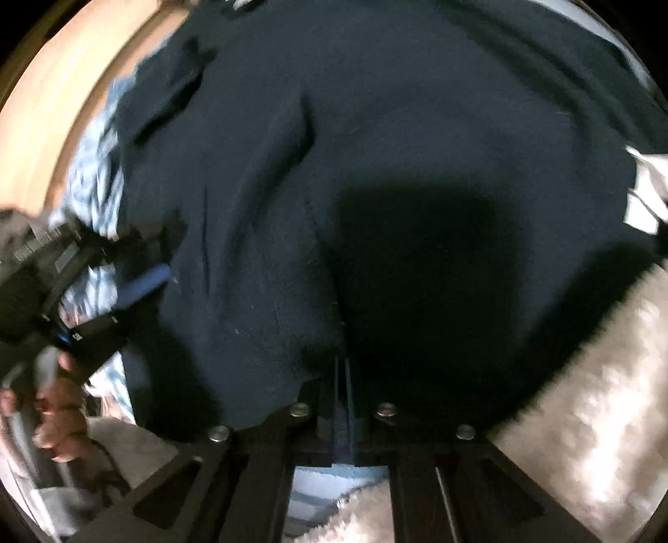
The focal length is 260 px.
Question: Report the depth value at pixel 531,239.
Answer: 0.102 meters

Question: Pixel 428,276 closer than 0.2 meters to the lens?
Answer: yes

Question: Please tell me the depth of pixel 536,201 as seen from the camera.
Answer: 0.099 meters

Question: So how far away from us is pixel 522,262 in this picture?
Answer: 0.105 meters

